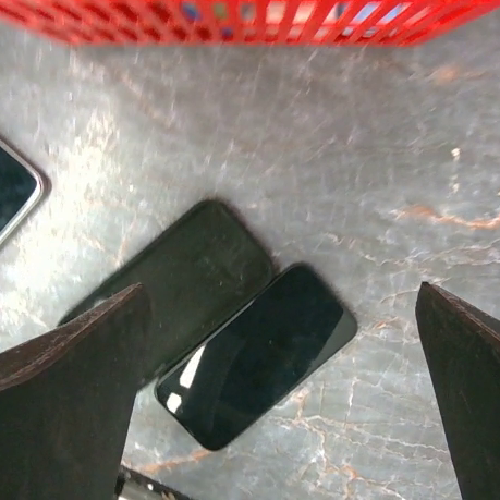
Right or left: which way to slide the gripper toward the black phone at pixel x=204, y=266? Horizontally, the black phone at pixel x=204, y=266 is offset from the gripper to the left.
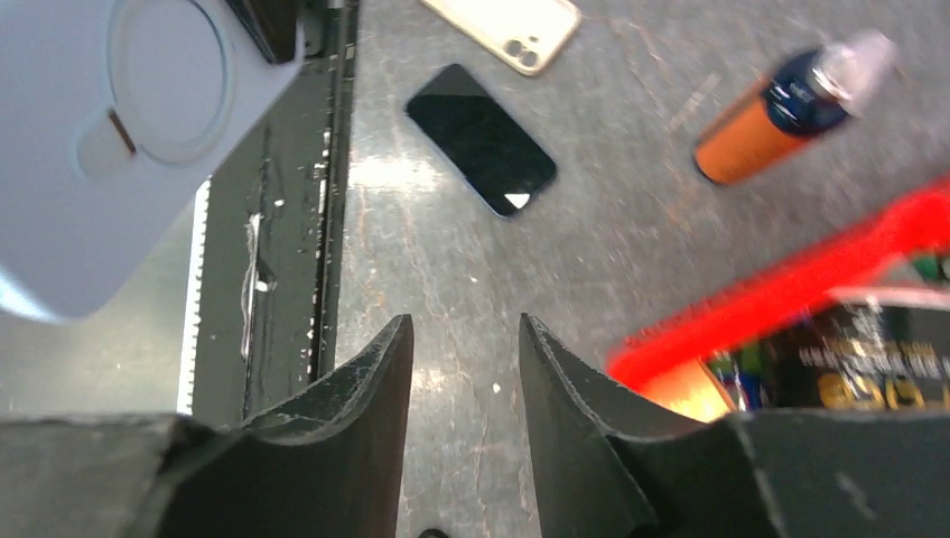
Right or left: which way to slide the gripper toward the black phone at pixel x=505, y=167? Horizontally, the black phone at pixel x=505, y=167 is offset from the gripper to the right.
